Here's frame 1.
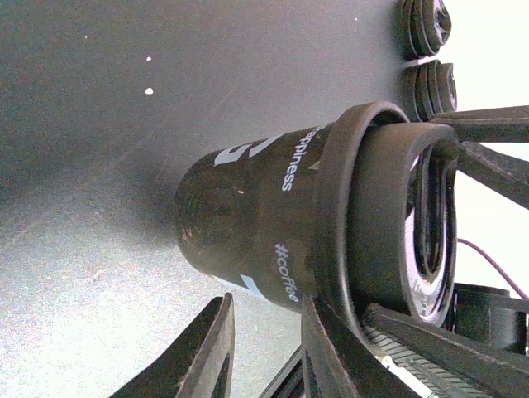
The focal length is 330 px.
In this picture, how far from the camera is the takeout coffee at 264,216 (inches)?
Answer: 4.2
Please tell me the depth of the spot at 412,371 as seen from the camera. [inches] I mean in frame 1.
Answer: 3.8
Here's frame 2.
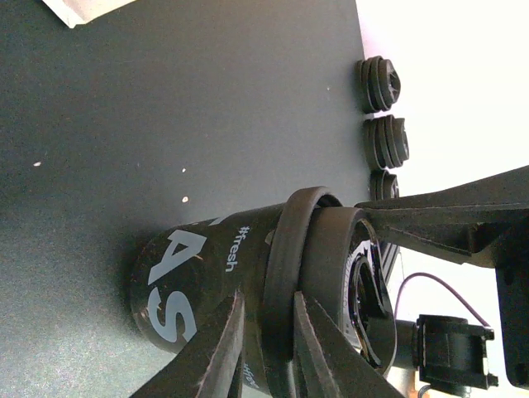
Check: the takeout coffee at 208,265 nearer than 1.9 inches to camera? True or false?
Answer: False
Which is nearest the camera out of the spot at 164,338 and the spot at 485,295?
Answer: spot at 164,338
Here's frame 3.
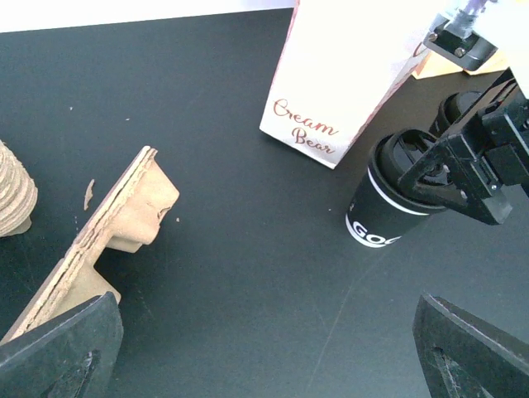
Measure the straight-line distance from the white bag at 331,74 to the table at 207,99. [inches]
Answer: 7.8
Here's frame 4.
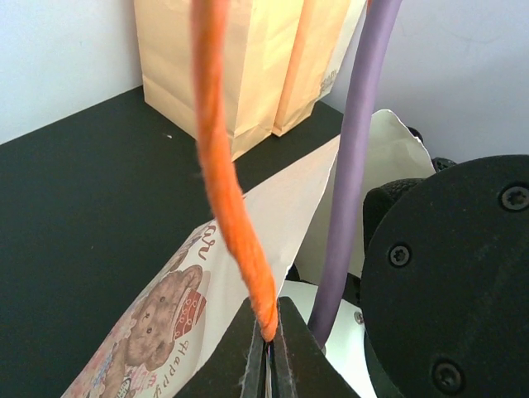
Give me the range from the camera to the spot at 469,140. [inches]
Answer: 23.7
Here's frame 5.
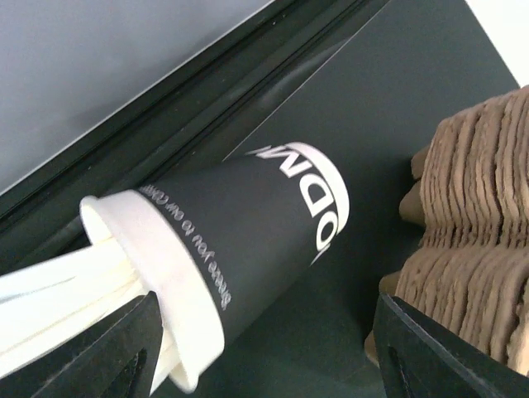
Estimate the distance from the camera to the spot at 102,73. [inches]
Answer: 7.0
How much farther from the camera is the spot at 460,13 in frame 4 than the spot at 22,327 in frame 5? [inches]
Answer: 14.7
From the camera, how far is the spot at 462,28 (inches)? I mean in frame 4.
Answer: 20.5
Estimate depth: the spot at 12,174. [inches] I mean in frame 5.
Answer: 7.2
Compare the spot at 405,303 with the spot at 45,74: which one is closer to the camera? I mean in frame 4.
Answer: spot at 405,303
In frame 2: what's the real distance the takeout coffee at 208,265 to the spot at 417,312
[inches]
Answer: 30.4
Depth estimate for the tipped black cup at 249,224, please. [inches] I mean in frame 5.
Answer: 5.2
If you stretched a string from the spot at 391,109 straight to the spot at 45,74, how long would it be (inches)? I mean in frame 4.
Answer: 24.0
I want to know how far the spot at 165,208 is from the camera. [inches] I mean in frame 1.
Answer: 7.2
